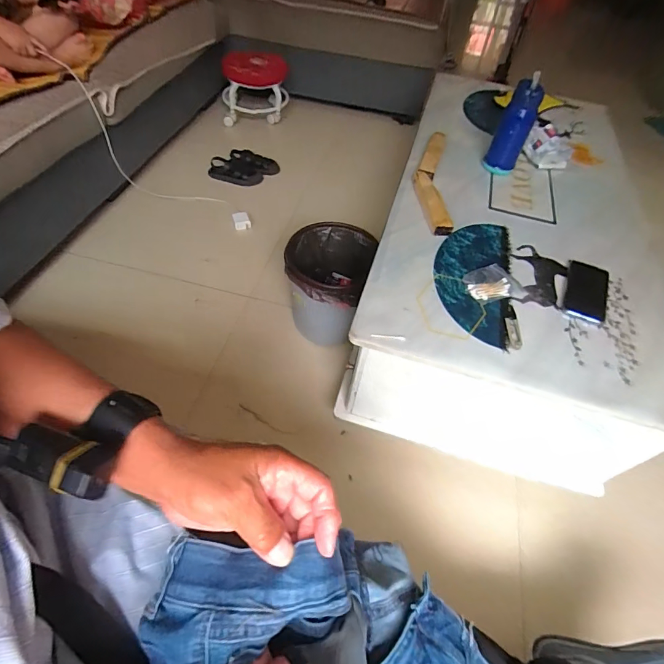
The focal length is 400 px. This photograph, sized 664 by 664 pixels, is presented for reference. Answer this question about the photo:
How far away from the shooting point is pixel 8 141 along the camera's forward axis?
943 mm

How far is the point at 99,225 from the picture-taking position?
1356 millimetres

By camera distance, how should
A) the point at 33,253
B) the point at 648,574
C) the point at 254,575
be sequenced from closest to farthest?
the point at 254,575
the point at 648,574
the point at 33,253

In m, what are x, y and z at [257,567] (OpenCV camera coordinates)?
(-0.057, 0.180, 0.302)

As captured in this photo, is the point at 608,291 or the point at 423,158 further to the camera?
the point at 423,158

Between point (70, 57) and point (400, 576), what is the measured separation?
5.447ft

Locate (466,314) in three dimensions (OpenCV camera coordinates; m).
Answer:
(0.245, -0.032, 0.718)

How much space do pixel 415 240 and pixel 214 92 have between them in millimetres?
1589

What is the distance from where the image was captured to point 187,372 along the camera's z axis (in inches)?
43.47

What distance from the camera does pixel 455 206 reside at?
93.4 cm

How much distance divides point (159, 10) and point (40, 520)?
181.6 cm

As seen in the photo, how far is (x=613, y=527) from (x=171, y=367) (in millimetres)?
1164

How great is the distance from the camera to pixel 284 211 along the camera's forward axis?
4.868ft

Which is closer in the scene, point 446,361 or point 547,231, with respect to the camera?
point 446,361

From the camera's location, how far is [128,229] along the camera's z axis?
4.517 ft

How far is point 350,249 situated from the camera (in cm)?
110.1

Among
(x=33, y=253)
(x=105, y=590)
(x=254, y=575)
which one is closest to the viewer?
(x=254, y=575)

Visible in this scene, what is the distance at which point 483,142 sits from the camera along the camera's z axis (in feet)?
3.92

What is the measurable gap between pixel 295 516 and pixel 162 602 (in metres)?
0.12

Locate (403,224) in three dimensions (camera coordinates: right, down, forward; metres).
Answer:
(0.158, -0.239, 0.879)

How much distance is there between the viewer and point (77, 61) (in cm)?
126.2

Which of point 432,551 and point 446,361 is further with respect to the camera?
point 432,551

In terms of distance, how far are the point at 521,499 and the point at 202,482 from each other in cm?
86.0
